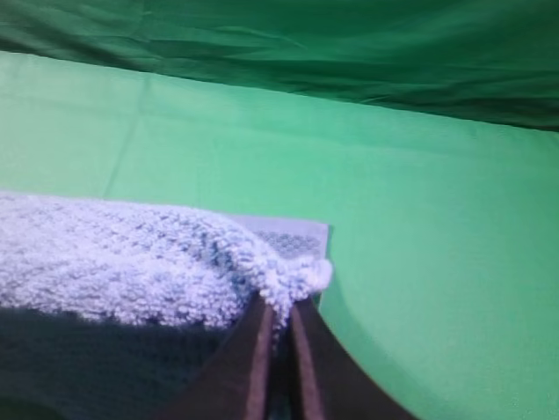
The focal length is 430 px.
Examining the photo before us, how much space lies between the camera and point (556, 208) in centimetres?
41.0

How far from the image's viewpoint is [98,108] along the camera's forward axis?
0.48 m

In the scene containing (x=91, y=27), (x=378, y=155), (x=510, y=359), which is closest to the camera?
(x=510, y=359)

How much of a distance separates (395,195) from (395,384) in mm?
169

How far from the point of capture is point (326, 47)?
0.44 meters

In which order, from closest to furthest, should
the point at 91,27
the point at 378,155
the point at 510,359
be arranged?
the point at 510,359
the point at 378,155
the point at 91,27

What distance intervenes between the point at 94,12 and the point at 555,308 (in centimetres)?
53.8

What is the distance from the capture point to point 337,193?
0.43 meters

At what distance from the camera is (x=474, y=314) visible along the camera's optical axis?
37.9 cm

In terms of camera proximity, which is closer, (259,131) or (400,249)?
(400,249)

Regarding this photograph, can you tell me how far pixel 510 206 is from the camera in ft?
1.35

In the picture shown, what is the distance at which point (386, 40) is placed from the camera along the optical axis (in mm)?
418

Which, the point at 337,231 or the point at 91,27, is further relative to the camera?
the point at 91,27

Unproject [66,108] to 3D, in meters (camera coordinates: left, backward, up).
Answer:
(0.235, -0.480, 0.112)

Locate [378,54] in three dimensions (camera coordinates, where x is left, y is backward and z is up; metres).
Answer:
(-0.100, -0.437, 0.157)

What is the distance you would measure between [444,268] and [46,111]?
444mm

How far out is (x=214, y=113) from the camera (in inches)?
18.45

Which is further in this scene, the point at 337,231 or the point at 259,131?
the point at 259,131

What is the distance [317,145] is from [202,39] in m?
0.18

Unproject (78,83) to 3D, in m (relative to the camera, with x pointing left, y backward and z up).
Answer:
(0.227, -0.492, 0.144)

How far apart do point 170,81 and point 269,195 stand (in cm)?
18.2

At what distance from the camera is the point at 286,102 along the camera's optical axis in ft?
1.54

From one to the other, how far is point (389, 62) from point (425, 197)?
0.14 meters
